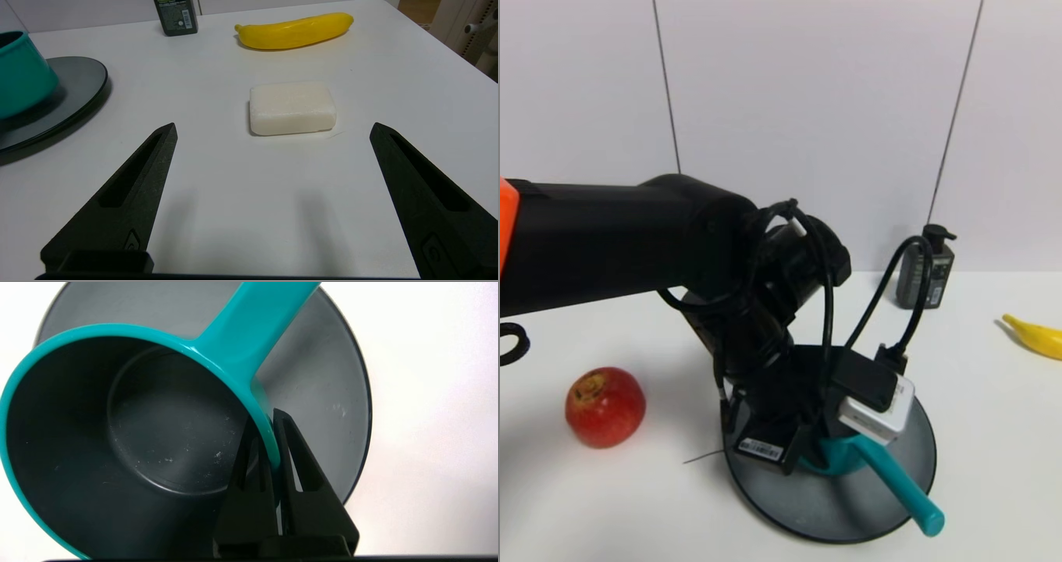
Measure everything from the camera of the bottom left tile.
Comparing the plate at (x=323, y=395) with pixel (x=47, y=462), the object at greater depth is the plate at (x=323, y=395).
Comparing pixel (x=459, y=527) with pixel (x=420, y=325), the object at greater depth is pixel (x=459, y=527).
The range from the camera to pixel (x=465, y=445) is 16.9 centimetres.
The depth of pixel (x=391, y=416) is 17.1 centimetres.
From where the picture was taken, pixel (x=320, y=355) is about 16.6 centimetres away.
